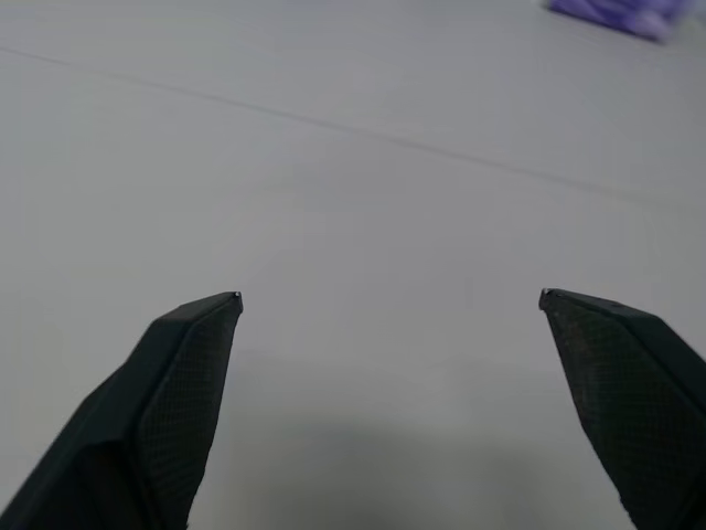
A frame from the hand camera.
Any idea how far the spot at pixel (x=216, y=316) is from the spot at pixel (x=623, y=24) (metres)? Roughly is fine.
0.61
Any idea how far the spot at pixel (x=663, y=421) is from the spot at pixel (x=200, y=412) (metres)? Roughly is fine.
0.07
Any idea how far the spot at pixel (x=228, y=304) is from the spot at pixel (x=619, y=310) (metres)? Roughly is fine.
0.08
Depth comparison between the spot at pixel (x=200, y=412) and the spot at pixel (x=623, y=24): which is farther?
spot at pixel (x=623, y=24)
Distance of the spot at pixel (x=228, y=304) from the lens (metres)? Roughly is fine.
0.09
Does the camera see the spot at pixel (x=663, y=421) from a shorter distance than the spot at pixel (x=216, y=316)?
Yes
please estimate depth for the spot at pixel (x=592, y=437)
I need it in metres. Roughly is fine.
0.08
